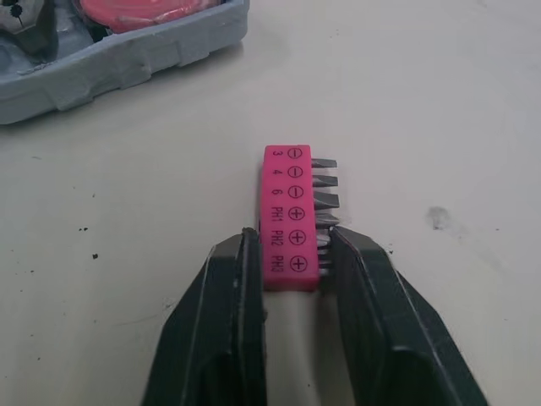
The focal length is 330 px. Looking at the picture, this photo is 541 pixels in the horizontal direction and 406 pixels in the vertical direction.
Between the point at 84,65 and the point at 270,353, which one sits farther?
the point at 84,65

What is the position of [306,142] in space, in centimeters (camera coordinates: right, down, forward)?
(1.3, -2.2, 12.3)

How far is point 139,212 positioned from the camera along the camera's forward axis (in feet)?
0.349

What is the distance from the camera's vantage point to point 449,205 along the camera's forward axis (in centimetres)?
10.8

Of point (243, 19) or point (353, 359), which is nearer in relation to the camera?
point (353, 359)

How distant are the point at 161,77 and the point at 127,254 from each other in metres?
0.082

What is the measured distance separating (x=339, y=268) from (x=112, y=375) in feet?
0.206

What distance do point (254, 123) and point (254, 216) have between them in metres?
0.041

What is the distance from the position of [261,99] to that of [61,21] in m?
0.098

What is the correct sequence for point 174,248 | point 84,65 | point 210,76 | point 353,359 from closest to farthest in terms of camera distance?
point 353,359, point 174,248, point 84,65, point 210,76

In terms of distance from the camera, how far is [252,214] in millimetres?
106

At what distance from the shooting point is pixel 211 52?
0.499 ft

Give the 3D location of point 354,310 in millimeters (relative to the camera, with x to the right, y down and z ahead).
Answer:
(19, 24, 73)

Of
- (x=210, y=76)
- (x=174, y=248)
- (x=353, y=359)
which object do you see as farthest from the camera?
(x=210, y=76)

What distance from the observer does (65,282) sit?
9.4 centimetres

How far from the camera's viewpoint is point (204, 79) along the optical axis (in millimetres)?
142

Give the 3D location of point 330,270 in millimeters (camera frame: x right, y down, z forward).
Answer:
(17, 19, 94)

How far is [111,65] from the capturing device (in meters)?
0.127

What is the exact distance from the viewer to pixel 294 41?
0.518 feet

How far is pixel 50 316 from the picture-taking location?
8.9 centimetres

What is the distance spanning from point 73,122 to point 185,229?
68mm

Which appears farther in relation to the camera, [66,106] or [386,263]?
[66,106]

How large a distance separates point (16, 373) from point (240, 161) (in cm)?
8.5
